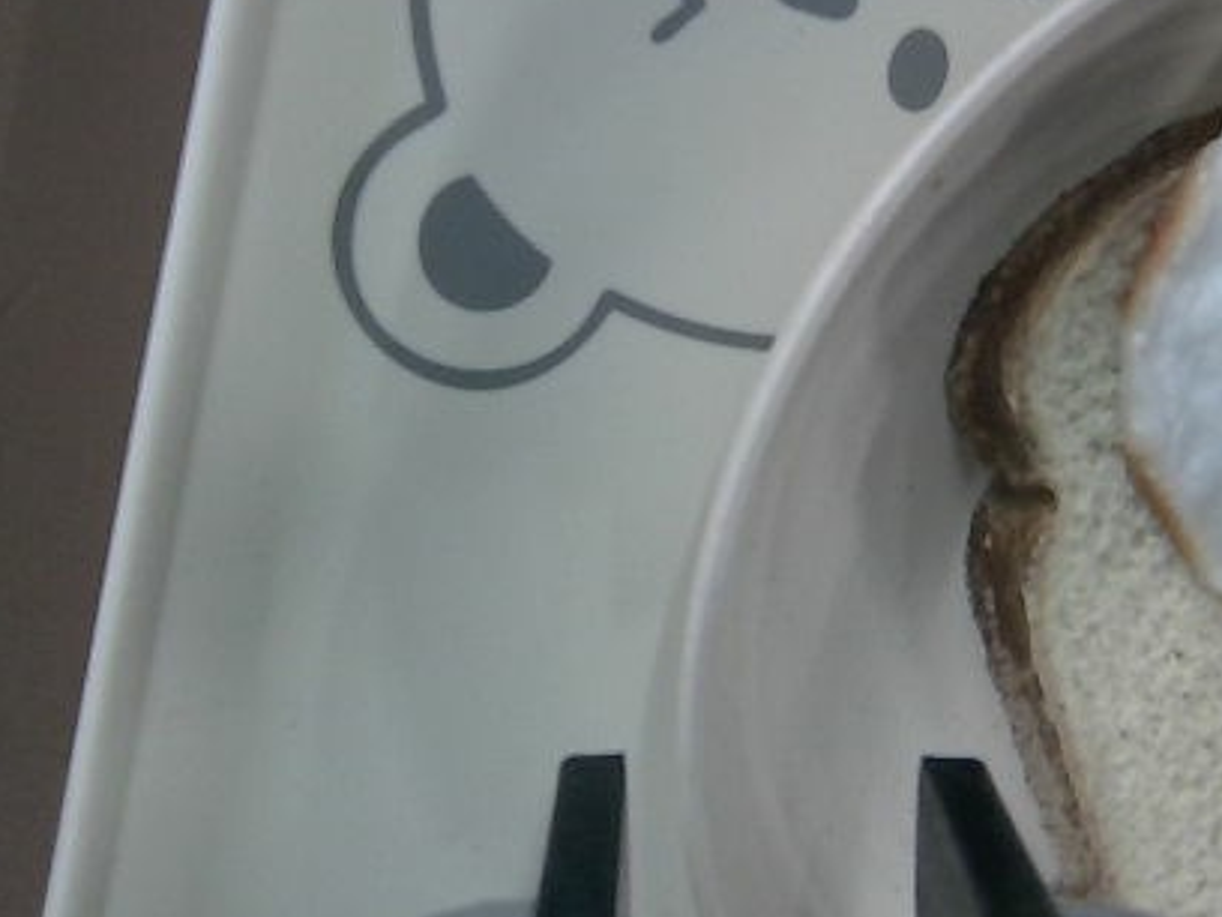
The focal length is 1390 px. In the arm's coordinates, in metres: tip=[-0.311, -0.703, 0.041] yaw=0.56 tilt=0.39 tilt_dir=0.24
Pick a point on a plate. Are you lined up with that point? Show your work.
Plate: pixel (831, 648)
Going straight down, the gripper lands at: (693, 748)
Offset right in the picture ≈ 0.021 m
Offset up in the picture ≈ 0.009 m
Picture right, in the arm's axes = (cos(yaw), sin(yaw)) = (cos(0.56), sin(0.56)) = (0.847, 0.531)
Picture up, in the arm's axes = (-sin(yaw), cos(yaw)) = (-0.531, 0.847)
Move = offset right × picture right + offset up × picture up = 0.021 × (0.847, 0.531) + 0.009 × (-0.531, 0.847) = (0.013, 0.019) m
Goal = tip + move = (-0.311, -0.703) + (0.013, 0.019) = (-0.298, -0.684) m
Distance to move = √(0.013² + 0.019²) = 0.023 m
Lined up (within 0.02 m)? 0.023 ≥ 0.02, so no
